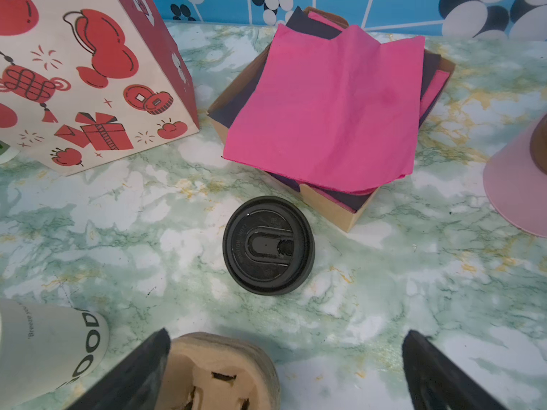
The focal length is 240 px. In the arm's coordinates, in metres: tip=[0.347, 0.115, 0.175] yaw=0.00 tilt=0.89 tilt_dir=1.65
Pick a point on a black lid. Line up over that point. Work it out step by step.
Black lid: at (268, 235)
Going straight down, the gripper lands at: (298, 329)
Offset right in the picture ≈ -0.023 m
Offset up in the picture ≈ 0.075 m
Picture right, in the arm's axes = (cos(yaw), sin(yaw)) = (cos(0.00), sin(0.00)) = (1.000, 0.000)
Picture up, in the arm's axes = (-sin(yaw), cos(yaw)) = (0.000, 1.000)
Move = offset right × picture right + offset up × picture up = -0.023 × (1.000, 0.000) + 0.075 × (0.000, 1.000) = (-0.023, 0.075) m
New position = tip + move = (0.347, 0.115) + (-0.023, 0.075) = (0.324, 0.190) m
Length of the move = √((-0.023)² + 0.075²) = 0.078 m
Lined up already (within 0.02 m)? 0.078 ≥ 0.02, so no
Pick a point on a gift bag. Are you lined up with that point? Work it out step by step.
Gift bag: at (66, 74)
Going straight down, the gripper lands at: (298, 329)
Offset right in the picture ≈ -0.219 m
Offset up in the picture ≈ 0.219 m
Picture right, in the arm's axes = (cos(yaw), sin(yaw)) = (cos(0.00), sin(0.00)) = (1.000, 0.000)
Picture up, in the arm's axes = (-sin(yaw), cos(yaw)) = (0.000, 1.000)
Move = offset right × picture right + offset up × picture up = -0.219 × (1.000, 0.000) + 0.219 × (0.000, 1.000) = (-0.219, 0.219) m
New position = tip + move = (0.347, 0.115) + (-0.219, 0.219) = (0.128, 0.334) m
Length of the move = √((-0.219)² + 0.219²) = 0.310 m
Lined up (within 0.02 m)? 0.310 ≥ 0.02, so no
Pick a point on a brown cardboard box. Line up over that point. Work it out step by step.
Brown cardboard box: at (313, 196)
Going straight down, the gripper lands at: (298, 329)
Offset right in the picture ≈ 0.021 m
Offset up in the picture ≈ 0.115 m
Picture right, in the arm's axes = (cos(yaw), sin(yaw)) = (cos(0.00), sin(0.00)) = (1.000, 0.000)
Picture up, in the arm's axes = (-sin(yaw), cos(yaw)) = (0.000, 1.000)
Move = offset right × picture right + offset up × picture up = 0.021 × (1.000, 0.000) + 0.115 × (0.000, 1.000) = (0.021, 0.115) m
New position = tip + move = (0.347, 0.115) + (0.021, 0.115) = (0.368, 0.230) m
Length of the move = √(0.021² + 0.115²) = 0.117 m
Lined up already (within 0.02 m)? 0.117 ≥ 0.02, so no
